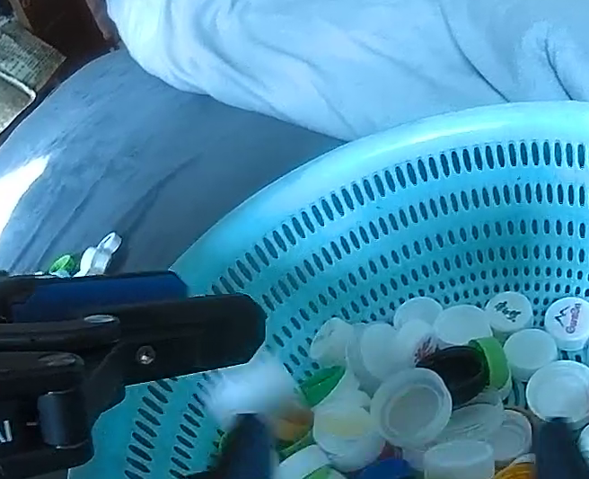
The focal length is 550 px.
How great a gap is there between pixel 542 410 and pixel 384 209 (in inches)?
5.96

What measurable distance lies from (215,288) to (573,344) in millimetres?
206

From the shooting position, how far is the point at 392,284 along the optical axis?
1.156 ft

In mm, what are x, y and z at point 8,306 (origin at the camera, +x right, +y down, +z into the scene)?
(-89, 18, 155)

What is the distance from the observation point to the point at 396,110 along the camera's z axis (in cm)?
52.5

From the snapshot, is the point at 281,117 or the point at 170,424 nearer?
the point at 170,424

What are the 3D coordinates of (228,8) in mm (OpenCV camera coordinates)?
(-132, -416, 942)

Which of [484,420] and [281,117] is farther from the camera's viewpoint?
[281,117]

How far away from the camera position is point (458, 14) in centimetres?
53.5

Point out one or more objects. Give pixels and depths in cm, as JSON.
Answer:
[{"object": "caps", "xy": [455, 471], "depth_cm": 22.1}]

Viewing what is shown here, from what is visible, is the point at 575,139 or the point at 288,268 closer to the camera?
the point at 575,139

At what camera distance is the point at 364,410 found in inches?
10.91

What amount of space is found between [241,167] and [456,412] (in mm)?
417

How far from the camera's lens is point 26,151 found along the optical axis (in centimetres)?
102.7

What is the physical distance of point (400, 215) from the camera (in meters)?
0.340

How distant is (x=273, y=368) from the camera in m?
0.319

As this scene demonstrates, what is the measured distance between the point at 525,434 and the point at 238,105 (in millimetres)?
618

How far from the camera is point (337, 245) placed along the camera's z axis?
1.114 feet
